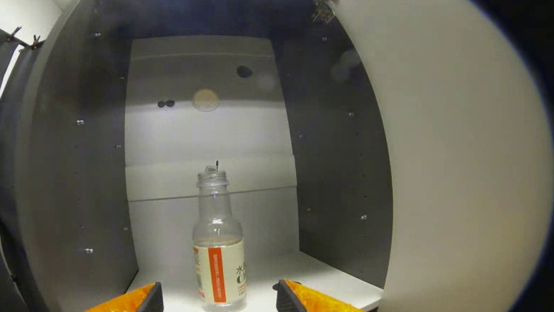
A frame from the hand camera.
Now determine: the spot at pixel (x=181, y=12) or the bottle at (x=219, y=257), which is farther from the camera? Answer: The spot at pixel (x=181, y=12)
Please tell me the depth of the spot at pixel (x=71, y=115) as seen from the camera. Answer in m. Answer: 0.167 m
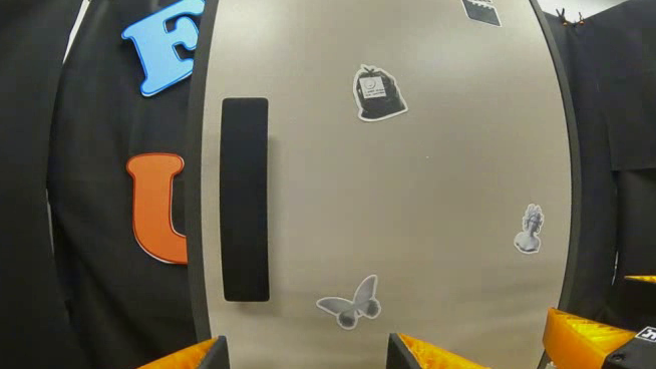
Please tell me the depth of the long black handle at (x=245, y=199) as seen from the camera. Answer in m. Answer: 0.219 m
